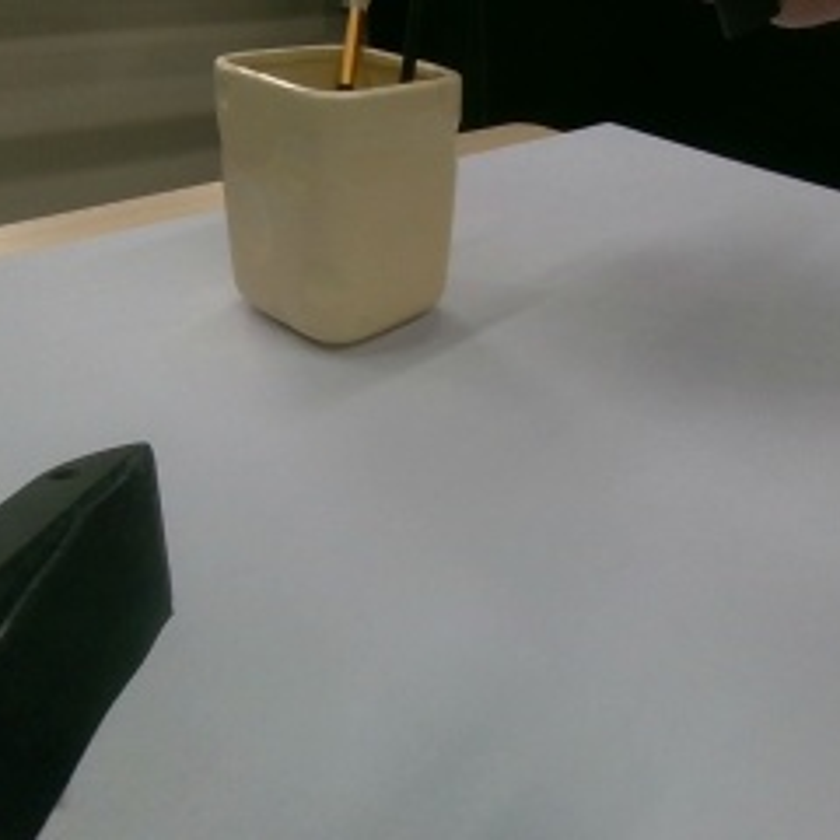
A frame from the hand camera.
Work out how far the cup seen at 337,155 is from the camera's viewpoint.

approximately 282 mm

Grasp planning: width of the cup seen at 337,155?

approximately 97 mm

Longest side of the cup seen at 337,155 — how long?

approximately 137 mm

